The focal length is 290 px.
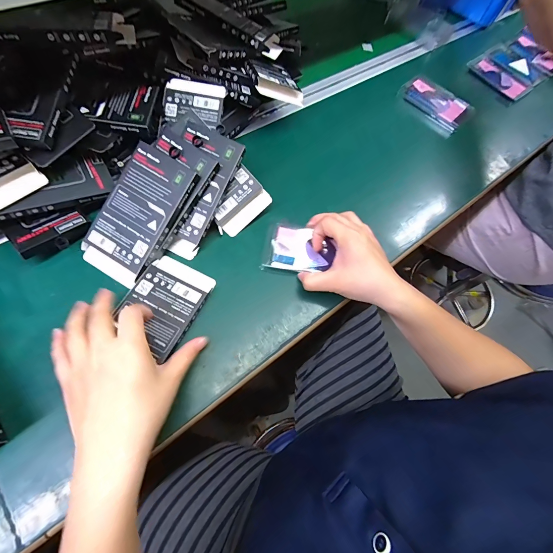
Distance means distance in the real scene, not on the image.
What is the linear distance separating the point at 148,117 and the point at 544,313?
144.0 cm

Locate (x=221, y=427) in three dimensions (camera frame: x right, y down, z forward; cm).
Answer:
(-16.7, 45.8, 87.4)

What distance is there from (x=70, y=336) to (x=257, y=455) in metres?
0.389

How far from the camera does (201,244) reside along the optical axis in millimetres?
367

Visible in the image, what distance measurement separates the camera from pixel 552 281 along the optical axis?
24.80 inches

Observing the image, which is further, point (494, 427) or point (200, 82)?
point (200, 82)

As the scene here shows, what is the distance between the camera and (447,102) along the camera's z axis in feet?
1.710

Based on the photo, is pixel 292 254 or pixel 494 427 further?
pixel 292 254

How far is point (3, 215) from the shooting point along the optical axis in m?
0.305

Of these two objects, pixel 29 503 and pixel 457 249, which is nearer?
pixel 29 503

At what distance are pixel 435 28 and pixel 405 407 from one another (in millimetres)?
751

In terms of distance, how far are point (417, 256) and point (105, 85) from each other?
109.0 cm

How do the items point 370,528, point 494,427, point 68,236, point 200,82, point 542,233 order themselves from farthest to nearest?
point 542,233, point 200,82, point 68,236, point 494,427, point 370,528

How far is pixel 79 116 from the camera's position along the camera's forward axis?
331mm

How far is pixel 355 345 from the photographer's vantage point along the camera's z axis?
490 millimetres

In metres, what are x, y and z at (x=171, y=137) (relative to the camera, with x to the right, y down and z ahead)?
(-0.125, -0.165, 0.341)

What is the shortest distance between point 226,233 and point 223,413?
0.710 m

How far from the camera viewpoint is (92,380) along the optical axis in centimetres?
23.2

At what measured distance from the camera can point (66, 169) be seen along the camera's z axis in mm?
342

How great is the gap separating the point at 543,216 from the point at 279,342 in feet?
1.899

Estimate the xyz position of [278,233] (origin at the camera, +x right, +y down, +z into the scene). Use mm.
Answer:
(2, -55, 371)

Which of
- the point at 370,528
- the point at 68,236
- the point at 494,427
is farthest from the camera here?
the point at 68,236

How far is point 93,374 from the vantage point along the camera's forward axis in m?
0.235
